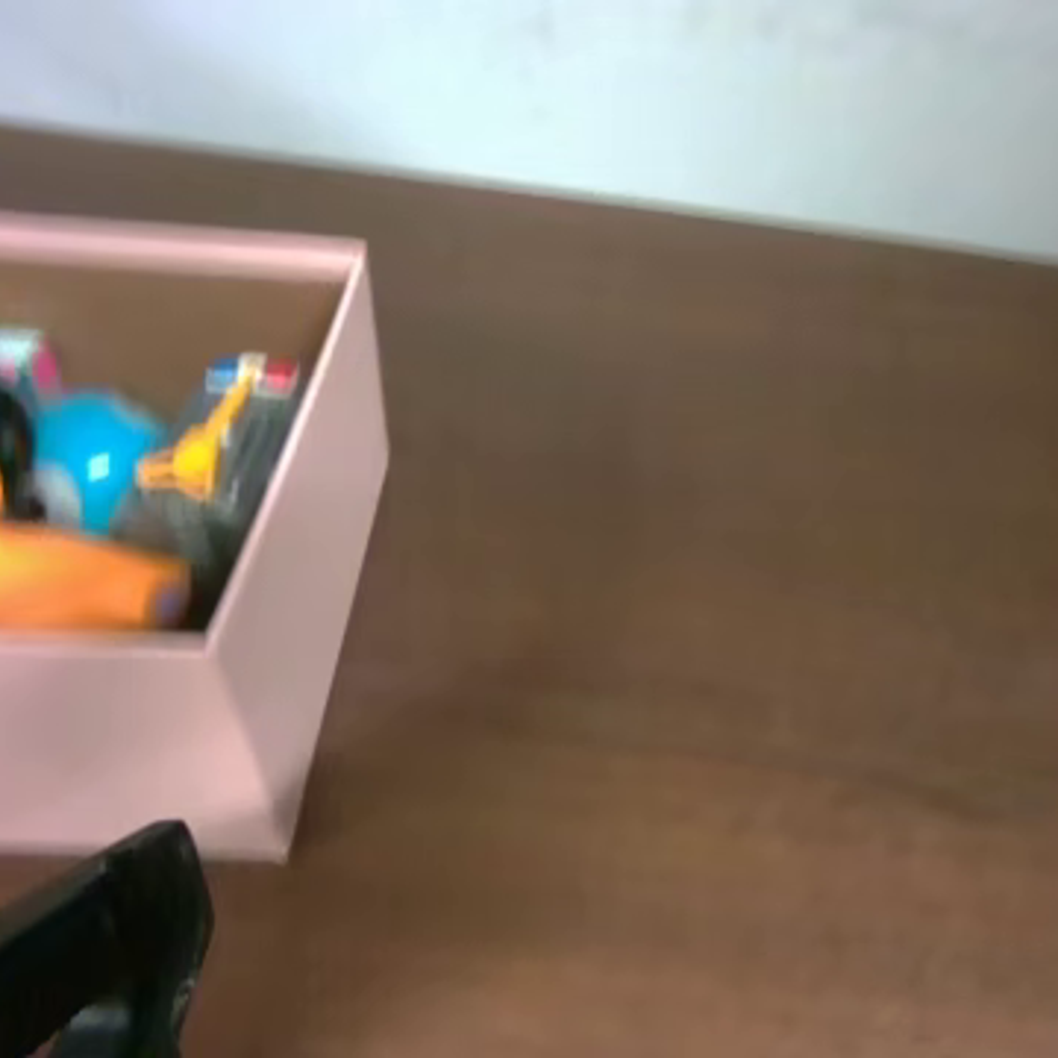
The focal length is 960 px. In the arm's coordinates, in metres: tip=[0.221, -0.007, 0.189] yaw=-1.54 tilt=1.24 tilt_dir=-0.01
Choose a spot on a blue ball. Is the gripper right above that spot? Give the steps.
Blue ball: at (101, 430)
Going straight down, the gripper lands: below the image
Offset right in the image ≈ -0.183 m
Offset up in the image ≈ 0.216 m
Image right, in the arm's axes = (cos(yaw), sin(yaw)) = (cos(-1.54), sin(-1.54)) = (0.031, -1.000)
Image up, in the arm's axes = (-sin(yaw), cos(yaw)) = (1.000, 0.031)
Move = offset right · image right + offset up · image up = -0.183 · (0.031, -1.000) + 0.216 · (1.000, 0.031) = (0.210, 0.190) m
New position = tip + move = (0.221, -0.007) + (0.210, 0.190) = (0.431, 0.183) m
Distance to move = √(0.210² + 0.190²) = 0.283 m
Lined up (within 0.02 m)? 0.283 ≥ 0.02, so no
